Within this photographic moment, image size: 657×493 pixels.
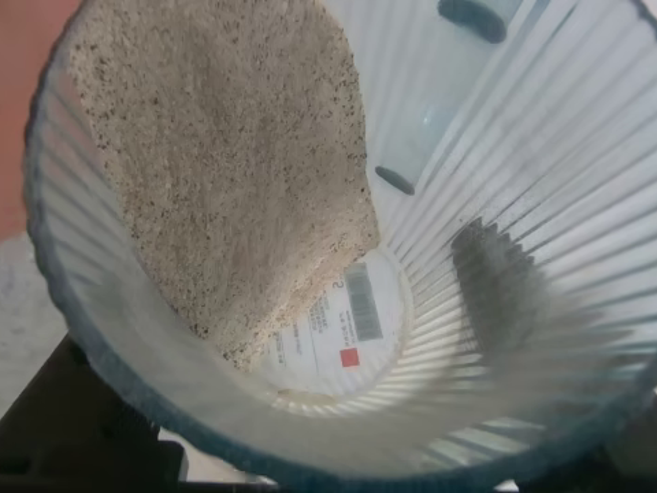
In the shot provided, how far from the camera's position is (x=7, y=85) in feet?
0.394

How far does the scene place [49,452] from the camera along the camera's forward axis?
2.45 inches

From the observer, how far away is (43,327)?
22.6 centimetres

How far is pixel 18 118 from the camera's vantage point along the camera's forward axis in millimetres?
120

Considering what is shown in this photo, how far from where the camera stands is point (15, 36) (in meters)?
0.121
